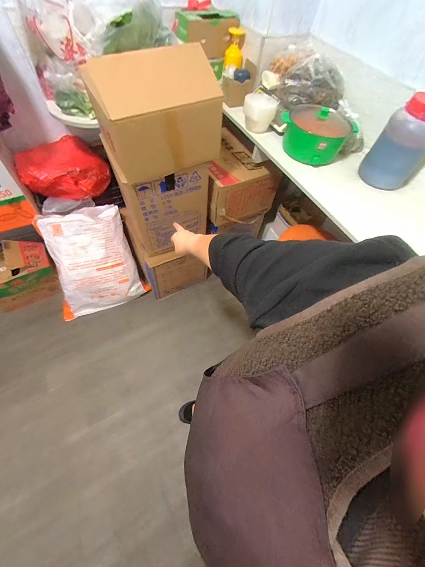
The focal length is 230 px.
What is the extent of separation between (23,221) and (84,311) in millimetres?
580

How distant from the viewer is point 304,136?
892mm

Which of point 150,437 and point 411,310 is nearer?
point 411,310

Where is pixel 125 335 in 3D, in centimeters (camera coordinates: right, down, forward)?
(-56.2, 33.6, 149.6)

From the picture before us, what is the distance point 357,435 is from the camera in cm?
15.7

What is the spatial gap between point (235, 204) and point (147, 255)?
21.86 inches

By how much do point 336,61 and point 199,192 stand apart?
767 mm

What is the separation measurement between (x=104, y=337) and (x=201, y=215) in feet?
3.248

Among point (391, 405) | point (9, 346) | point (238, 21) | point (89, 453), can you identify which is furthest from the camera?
point (9, 346)

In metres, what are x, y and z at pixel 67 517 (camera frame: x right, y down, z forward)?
(-0.622, 1.005, 1.000)

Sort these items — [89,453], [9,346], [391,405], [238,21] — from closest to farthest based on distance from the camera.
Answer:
[391,405] → [238,21] → [89,453] → [9,346]

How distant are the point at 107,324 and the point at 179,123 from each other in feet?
4.073

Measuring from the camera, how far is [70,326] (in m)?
1.488

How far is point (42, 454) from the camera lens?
1090 millimetres

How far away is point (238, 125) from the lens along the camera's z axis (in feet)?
3.631

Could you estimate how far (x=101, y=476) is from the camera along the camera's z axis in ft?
3.559

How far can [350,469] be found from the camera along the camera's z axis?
0.158m

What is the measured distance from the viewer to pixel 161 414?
4.185 feet

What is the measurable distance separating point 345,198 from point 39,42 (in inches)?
55.19

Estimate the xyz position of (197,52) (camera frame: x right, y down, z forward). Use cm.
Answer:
(-4.6, -69.2, 69.9)

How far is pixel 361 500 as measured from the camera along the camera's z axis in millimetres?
155

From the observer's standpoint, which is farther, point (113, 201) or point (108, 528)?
point (113, 201)

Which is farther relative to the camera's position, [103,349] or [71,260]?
[103,349]
